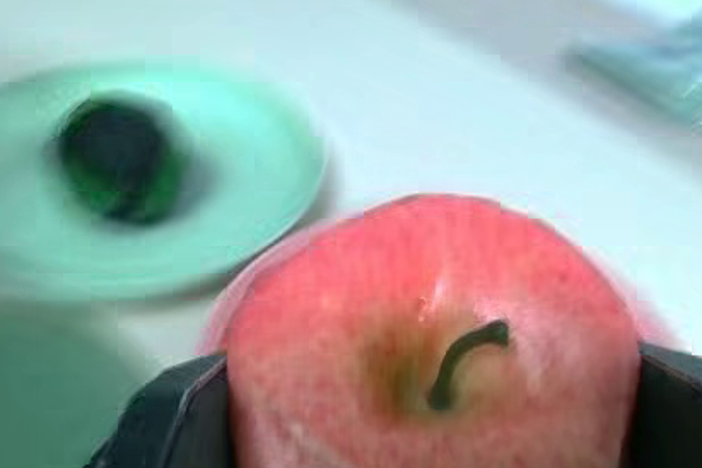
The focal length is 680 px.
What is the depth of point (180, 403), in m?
0.075
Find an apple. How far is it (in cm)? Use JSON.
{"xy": [434, 361], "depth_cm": 8.8}
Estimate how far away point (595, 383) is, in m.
0.086
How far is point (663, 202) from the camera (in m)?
0.384
